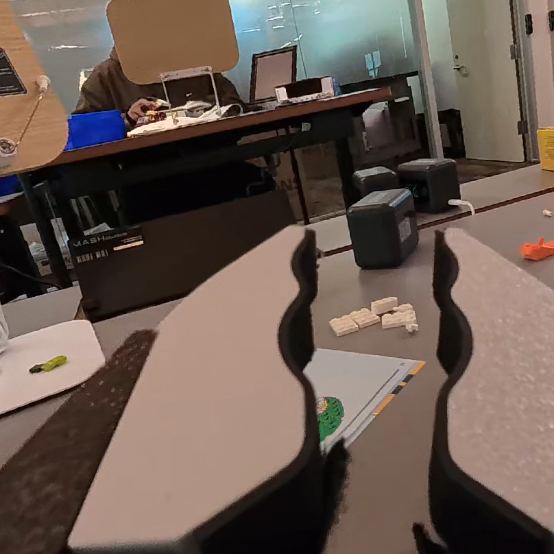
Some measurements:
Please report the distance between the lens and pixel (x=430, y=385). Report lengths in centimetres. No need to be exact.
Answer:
Around 29 centimetres.
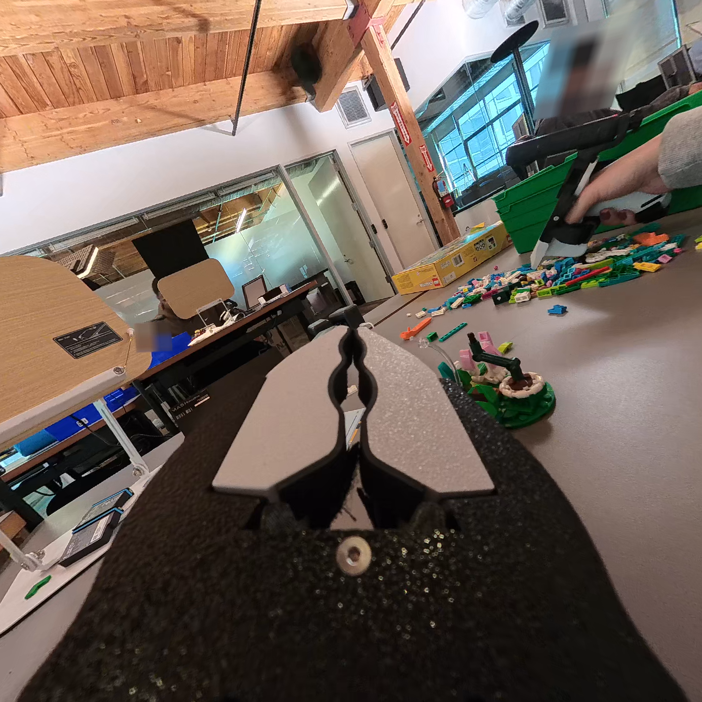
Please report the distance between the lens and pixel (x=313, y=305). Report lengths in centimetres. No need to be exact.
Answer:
Around 468 centimetres.
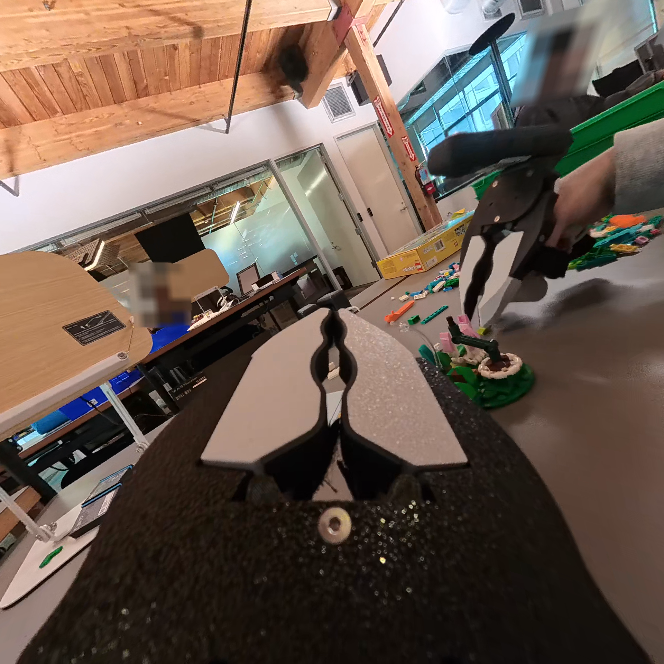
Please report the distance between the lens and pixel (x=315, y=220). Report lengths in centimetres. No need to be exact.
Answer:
Around 484 centimetres.
